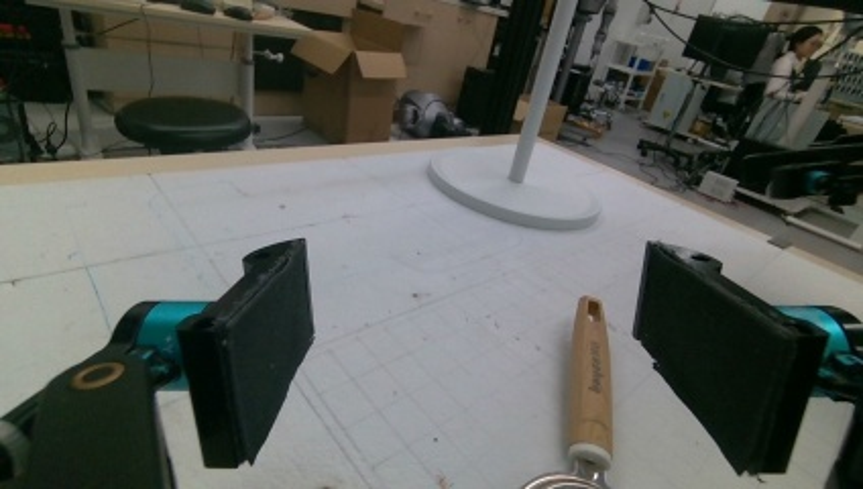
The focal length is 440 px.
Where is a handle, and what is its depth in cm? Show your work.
Pixel: (591, 361)
Endpoints: (572, 383), (609, 383)
Apparent size = 609 - 572 = 37 px
Real size ≈ 2.0 cm
Distance from the camera = focal length * real size / apparent size = 440 * 2.0 / 37 = 23.8 cm
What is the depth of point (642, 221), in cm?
53.4
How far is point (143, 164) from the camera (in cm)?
40.5
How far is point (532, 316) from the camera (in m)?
0.317
